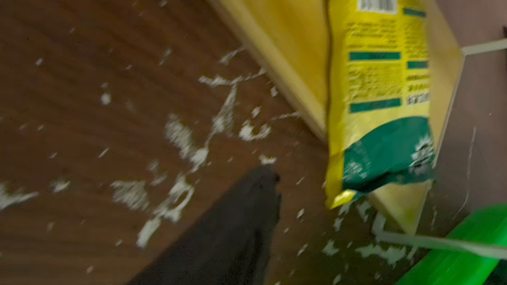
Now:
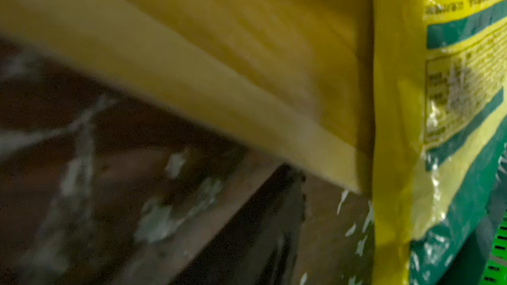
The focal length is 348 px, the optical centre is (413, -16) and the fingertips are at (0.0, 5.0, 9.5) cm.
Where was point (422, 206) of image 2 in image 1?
[346, 131]
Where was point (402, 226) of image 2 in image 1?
[340, 142]
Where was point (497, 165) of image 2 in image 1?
[413, 148]
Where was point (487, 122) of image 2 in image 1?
[389, 110]
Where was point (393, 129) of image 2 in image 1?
[336, 95]
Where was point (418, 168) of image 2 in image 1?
[345, 111]
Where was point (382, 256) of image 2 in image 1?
[333, 158]
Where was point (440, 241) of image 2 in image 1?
[361, 162]
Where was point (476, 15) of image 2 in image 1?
[372, 52]
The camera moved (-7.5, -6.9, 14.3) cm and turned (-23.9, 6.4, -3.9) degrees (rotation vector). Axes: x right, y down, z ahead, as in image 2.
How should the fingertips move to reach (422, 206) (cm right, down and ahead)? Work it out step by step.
Match in image 1: (346, 131)
Lens distortion: small
With the camera's turn undone = (346, 131) rotated by (23.9, -6.4, 3.9) degrees = (306, -26)
Parallax in y = -26 - 206 = -232 px
Pixels from centre = -26 - (-16) = -10 px
Depth = (focal length · move down - pixels from centre · move ahead) / parallax = (348 · (-6.9) - (-10) · 14.3) / (-232) = (-2401.2 - (-143)) / (-232) = -2258.2 / (-232) = 9.7 cm
Right of the camera ≈ 0.2 cm
Down from the camera ≈ 5.8 cm
From the fingertips = (right, down, depth) - fingertips = (0.2, 5.8, 9.7) - (0.0, 5.0, 9.5) = (0.2, 0.8, 0.2) cm
If I closed now, would that point be between the fingertips? yes
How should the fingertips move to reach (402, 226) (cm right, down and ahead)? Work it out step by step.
Match in image 1: (340, 142)
Lens distortion: small
With the camera's turn undone = (340, 142) rotated by (23.9, -6.4, 3.9) degrees = (301, -17)
Parallax in y = -17 - 226 = -243 px
Pixels from centre = -17 - (-16) = -1 px
Depth = (focal length · move down - pixels from centre · move ahead) / parallax = (348 · (-6.9) - (-1) · 14.3) / (-243) = (-2401.2 - (-14.3)) / (-243) = -2386.9 / (-243) = 9.8 cm
Right of the camera ≈ -0.3 cm
Down from the camera ≈ 6.4 cm
From the fingertips = (right, down, depth) - fingertips = (-0.3, 6.4, 9.8) - (0.0, 5.0, 9.5) = (-0.3, 1.4, 0.3) cm
If I closed now, would that point be between the fingertips? maybe
